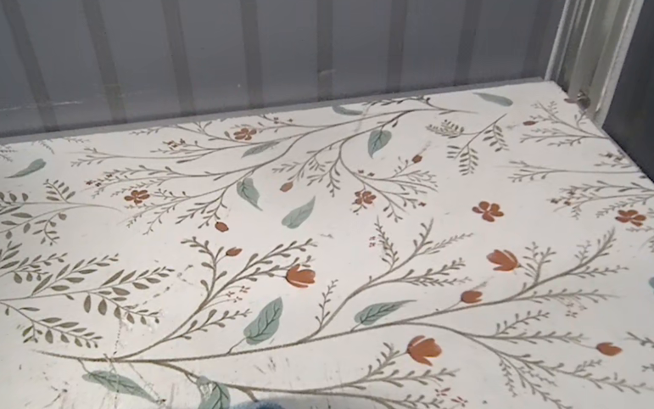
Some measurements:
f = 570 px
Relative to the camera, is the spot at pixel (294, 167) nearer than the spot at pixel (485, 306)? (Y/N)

N

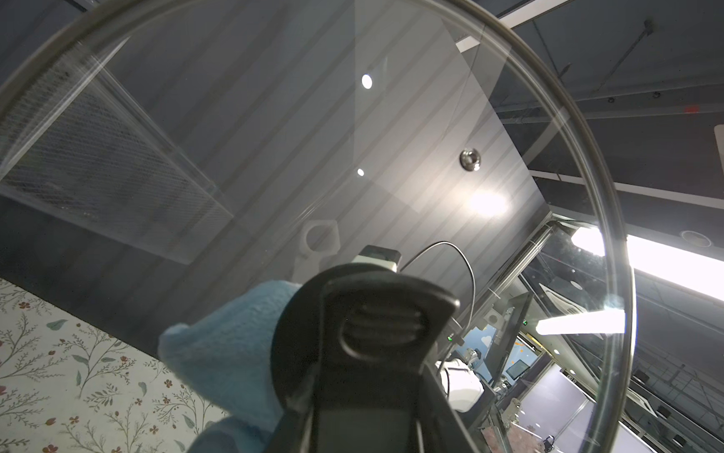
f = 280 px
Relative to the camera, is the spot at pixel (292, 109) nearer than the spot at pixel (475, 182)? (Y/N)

Y

